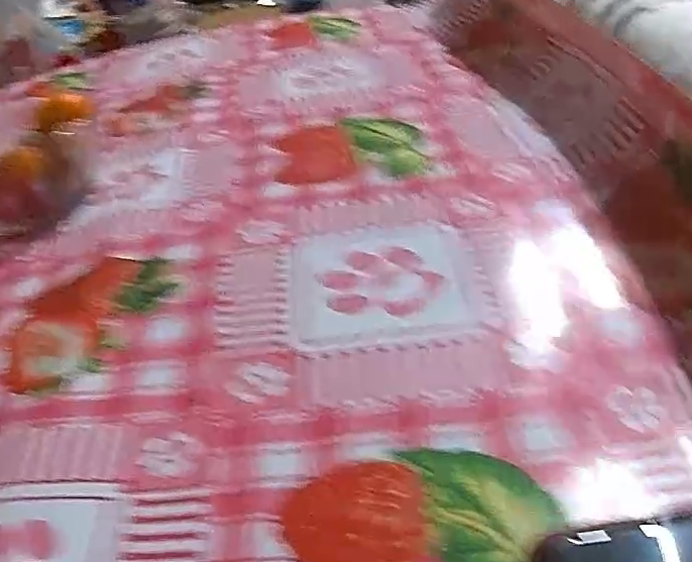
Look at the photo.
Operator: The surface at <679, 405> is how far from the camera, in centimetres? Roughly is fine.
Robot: 19 cm
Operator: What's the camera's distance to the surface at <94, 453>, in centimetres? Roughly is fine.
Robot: 19 cm
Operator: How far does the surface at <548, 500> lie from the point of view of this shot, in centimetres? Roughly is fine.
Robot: 17 cm
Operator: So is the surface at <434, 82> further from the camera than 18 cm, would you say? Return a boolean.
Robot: True
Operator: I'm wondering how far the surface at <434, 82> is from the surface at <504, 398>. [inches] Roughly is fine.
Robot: 11 in
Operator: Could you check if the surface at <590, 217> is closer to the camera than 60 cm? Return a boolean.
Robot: True
